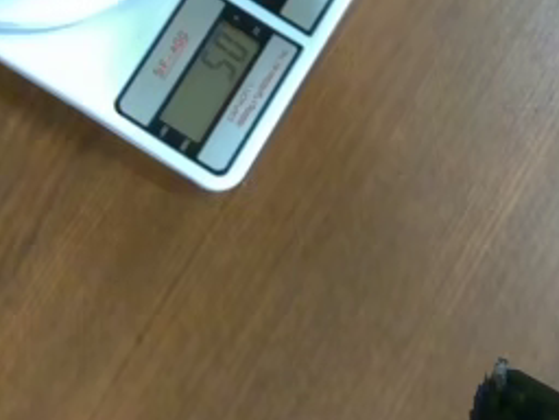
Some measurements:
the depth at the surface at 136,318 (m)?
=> 0.302 m
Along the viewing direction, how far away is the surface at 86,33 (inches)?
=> 11.4 in
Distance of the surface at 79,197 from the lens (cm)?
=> 30.5 cm
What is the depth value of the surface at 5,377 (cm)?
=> 29.1 cm
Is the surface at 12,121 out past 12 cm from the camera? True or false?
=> true
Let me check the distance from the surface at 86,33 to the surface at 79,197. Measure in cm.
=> 7.2 cm
